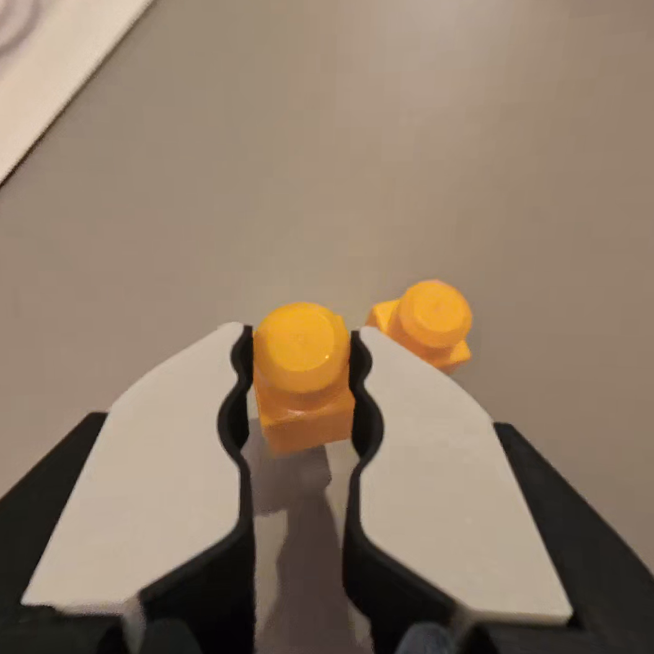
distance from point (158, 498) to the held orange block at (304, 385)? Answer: 6.0 centimeters
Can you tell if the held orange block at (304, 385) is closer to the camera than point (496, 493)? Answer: no
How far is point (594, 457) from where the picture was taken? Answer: 22.8 centimeters
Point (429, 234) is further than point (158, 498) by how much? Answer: 19.4 centimeters
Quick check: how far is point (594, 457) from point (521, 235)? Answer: 11.7 centimeters
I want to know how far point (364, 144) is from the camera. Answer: 28.4 centimeters
